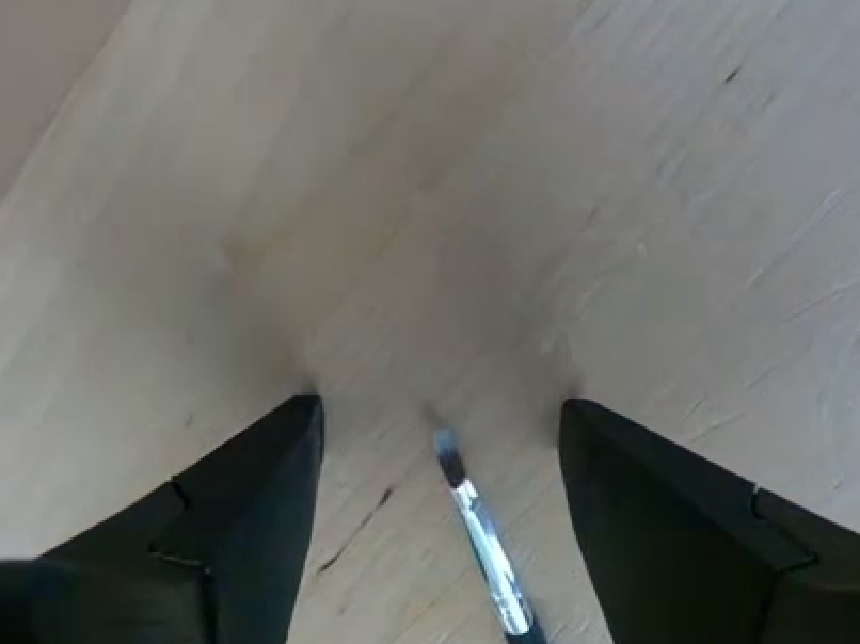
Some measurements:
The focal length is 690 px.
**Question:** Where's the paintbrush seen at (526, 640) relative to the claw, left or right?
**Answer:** right

